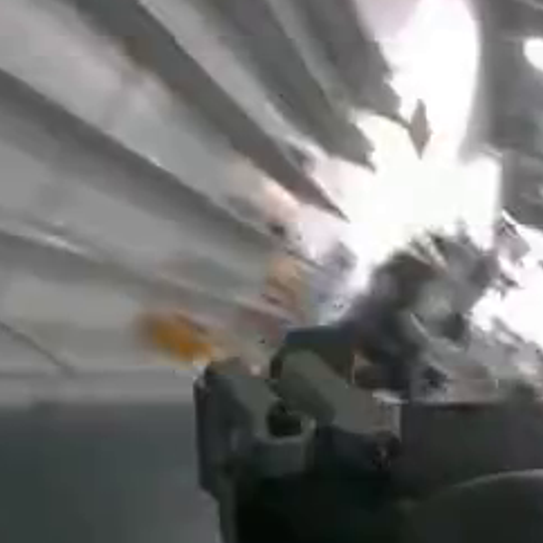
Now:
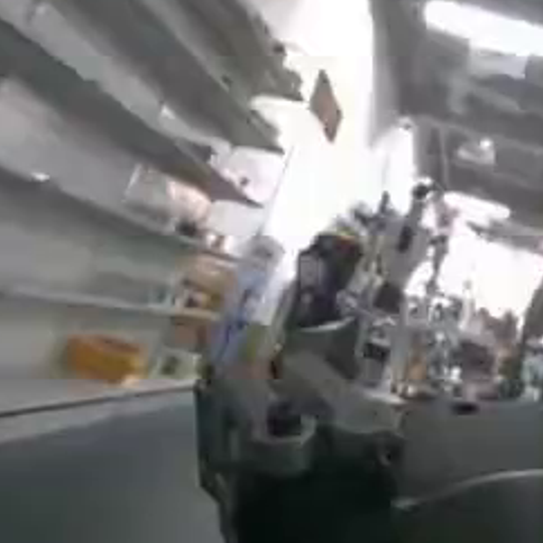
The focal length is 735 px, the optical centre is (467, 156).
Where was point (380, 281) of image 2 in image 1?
[450, 310]
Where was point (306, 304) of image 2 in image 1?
[374, 318]
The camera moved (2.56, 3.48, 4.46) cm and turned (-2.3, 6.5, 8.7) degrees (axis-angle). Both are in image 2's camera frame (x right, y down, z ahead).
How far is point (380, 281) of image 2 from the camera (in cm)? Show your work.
Match in image 1: (450, 310)
Lens distortion: small
Without the rotation = (450, 310) rotated by (2.3, -6.5, -8.7) degrees = (388, 288)
Parallax in x = 388 - 380 = 8 px, too small to triangulate
Estimated depth ≈ 418.4 cm
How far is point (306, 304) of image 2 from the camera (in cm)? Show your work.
Match in image 1: (374, 318)
Lens distortion: small
Without the rotation = (374, 318) rotated by (2.3, -6.5, -8.7) degrees = (313, 309)
Parallax in x = 313 - 306 = 7 px, too small to triangulate
Estimated depth ≈ 441.8 cm
